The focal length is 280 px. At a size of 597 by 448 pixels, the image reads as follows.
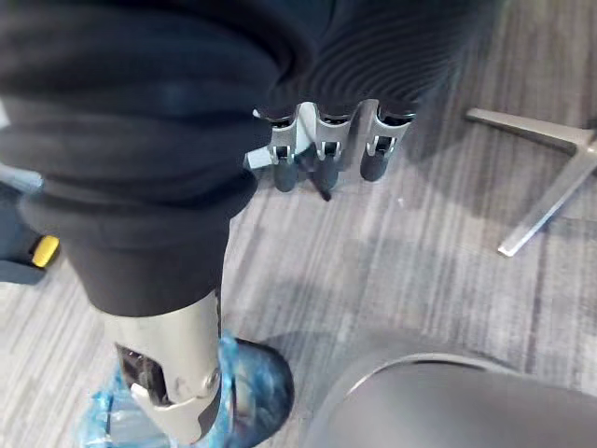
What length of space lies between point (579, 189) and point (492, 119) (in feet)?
0.690

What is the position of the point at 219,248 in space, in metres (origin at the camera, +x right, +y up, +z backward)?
(-0.017, -0.003, -0.069)

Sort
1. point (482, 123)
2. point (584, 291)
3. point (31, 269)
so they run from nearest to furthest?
point (584, 291) < point (482, 123) < point (31, 269)

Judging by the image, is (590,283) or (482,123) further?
(482,123)

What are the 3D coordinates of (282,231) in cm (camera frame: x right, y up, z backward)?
(-2.0, 0.9, -68.3)

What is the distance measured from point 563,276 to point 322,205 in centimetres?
45.1

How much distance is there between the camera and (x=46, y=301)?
3.009 feet

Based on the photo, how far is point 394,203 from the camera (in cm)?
60.1

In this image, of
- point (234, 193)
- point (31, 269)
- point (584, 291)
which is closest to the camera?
point (234, 193)

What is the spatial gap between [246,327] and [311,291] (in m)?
0.162

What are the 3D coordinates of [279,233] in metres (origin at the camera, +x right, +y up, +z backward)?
(-0.027, 0.002, -0.682)

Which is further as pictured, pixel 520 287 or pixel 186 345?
pixel 520 287

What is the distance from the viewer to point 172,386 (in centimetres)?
7.6

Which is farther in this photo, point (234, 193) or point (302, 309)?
point (302, 309)

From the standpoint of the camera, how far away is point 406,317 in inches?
19.94

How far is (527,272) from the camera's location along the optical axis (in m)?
0.476

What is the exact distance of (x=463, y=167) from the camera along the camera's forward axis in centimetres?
57.6

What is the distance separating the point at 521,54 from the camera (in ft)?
2.050

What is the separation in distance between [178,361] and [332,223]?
57.8cm

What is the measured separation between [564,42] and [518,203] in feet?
1.378

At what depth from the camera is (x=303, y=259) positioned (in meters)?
0.626

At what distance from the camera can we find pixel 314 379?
1.689ft

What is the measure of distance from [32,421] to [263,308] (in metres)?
0.751
